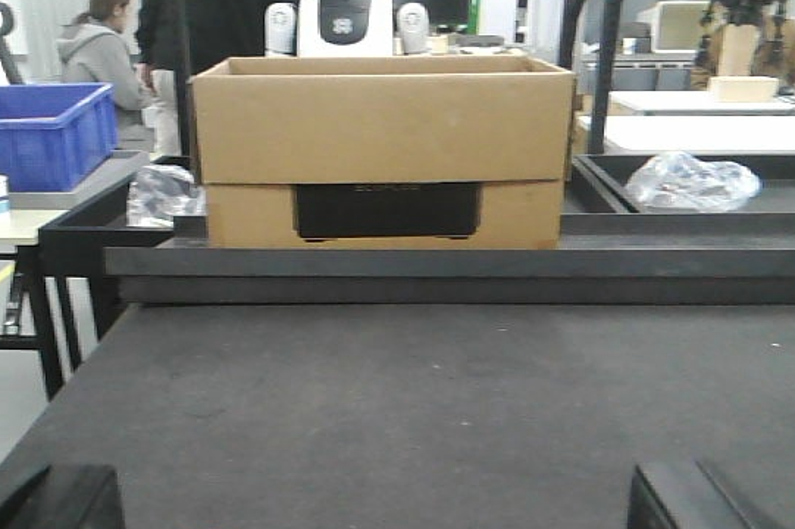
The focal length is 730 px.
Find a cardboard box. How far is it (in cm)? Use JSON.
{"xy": [373, 127], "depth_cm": 88.4}
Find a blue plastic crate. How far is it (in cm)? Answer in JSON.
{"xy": [40, 134], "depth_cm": 143.8}
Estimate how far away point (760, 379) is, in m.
0.779
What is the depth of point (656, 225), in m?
1.167
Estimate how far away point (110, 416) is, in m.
0.728
